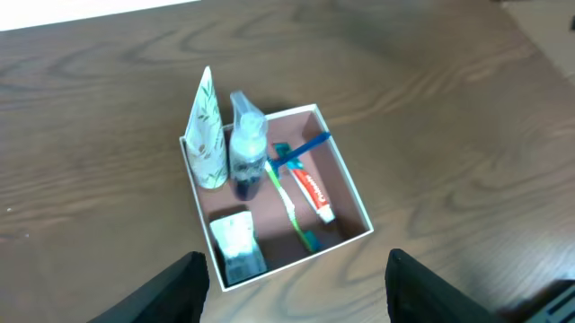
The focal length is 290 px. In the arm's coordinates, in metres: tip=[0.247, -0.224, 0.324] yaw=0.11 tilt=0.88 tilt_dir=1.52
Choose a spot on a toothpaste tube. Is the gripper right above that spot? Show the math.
Toothpaste tube: at (314, 196)
Spot straight below the gripper: (243, 281)
Gap right in the image ≈ 0.098 m
Gap up in the image ≈ 0.118 m
Image right, in the arm's axes = (cos(yaw), sin(yaw)) = (cos(0.11), sin(0.11)) = (0.994, 0.110)
Image up, in the arm's axes = (-sin(yaw), cos(yaw)) = (-0.110, 0.994)
Move = gap right * image right + gap up * image up = 0.098 * (0.994, 0.110) + 0.118 * (-0.110, 0.994) = (0.084, 0.128) m
New position = tip + move = (0.247, -0.224) + (0.084, 0.128) = (0.331, -0.096) m
Length of the move = sqrt(0.084^2 + 0.128^2) = 0.153 m
Lined up (within 0.02 m)? 0.153 >= 0.02, so no
